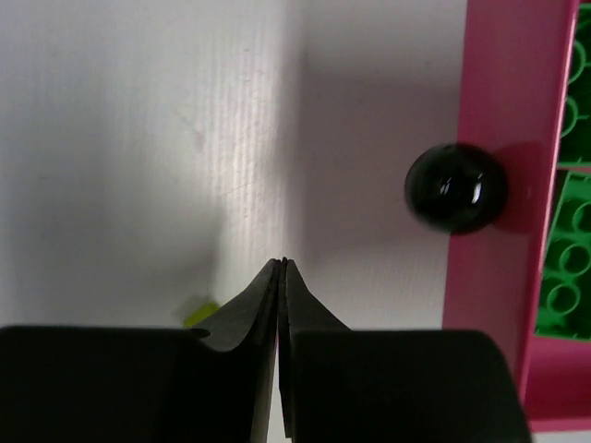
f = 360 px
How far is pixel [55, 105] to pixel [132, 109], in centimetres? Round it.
~3 cm

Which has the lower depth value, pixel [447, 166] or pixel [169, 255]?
Pixel [447, 166], by the look of it.

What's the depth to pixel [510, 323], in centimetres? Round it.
Pixel [510, 323] sits about 11 cm away.

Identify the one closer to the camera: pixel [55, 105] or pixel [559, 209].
It's pixel [559, 209].

